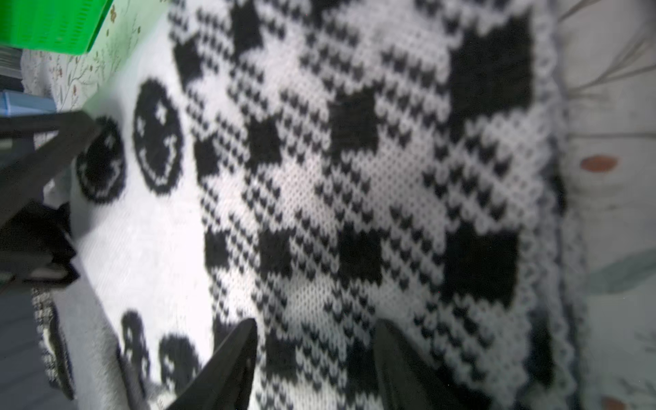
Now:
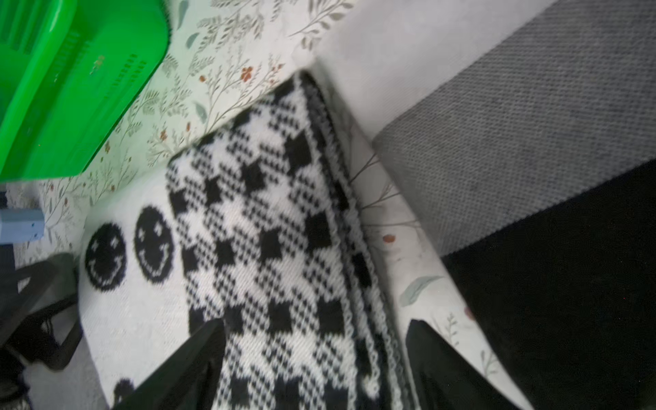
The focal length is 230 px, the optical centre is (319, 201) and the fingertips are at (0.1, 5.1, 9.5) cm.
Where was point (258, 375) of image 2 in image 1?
[316, 339]
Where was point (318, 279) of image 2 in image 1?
[466, 187]
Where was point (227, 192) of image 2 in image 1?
[274, 23]
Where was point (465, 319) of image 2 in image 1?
out of view
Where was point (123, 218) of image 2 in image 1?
[119, 106]
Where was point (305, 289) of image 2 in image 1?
[423, 210]
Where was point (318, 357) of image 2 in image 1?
[426, 326]
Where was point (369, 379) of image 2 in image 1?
[545, 390]
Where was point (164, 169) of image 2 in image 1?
[166, 7]
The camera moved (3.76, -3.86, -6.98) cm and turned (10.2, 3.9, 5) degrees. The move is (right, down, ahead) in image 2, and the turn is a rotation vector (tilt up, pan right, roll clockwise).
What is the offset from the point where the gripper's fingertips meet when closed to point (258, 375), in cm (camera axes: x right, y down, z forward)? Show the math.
In image 1: (316, 339)
Lens distortion: small
With the camera's turn undone = (316, 339) rotated by (-10.2, -3.9, -5) degrees = (314, 403)
Shift in x = 314 - 258 = 56 px
Pixels from centre = 314 - 319 = -5 px
Depth = (focal length * move right - pixels from centre * move ahead) / shift = (230 * 3.76 - (-5) * (-6.98)) / 56 = (864.8 - 34.9) / 56 = 829.9 / 56 = 14.8 cm
Right of the camera ~ -3.9 cm
Down from the camera ~ 10.5 cm
Offset = (right, down, depth) - fingertips = (-3.9, 10.5, 14.8) - (0.1, 5.1, 9.5) = (-4.0, 5.4, 5.3) cm
Between the fingers? no
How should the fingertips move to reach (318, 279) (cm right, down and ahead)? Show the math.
In image 1: (466, 187)
Lens distortion: small
With the camera's turn undone = (466, 187) rotated by (-10.2, -3.9, -5) degrees = (445, 216)
Shift in x = 445 - 318 = 127 px
Pixels from centre = 445 - 319 = 126 px
Depth = (focal length * move right - pixels from centre * move ahead) / shift = (230 * 3.76 - 126 * (-6.98)) / 127 = (864.8 - (-879.48)) / 127 = 1744.28 / 127 = 13.7 cm
Right of the camera ~ 0.0 cm
Down from the camera ~ 4.3 cm
Offset = (right, down, depth) - fingertips = (0.0, 4.3, 13.7) - (0.1, 5.1, 9.5) = (-0.1, -0.8, 4.2) cm
Between the fingers? no
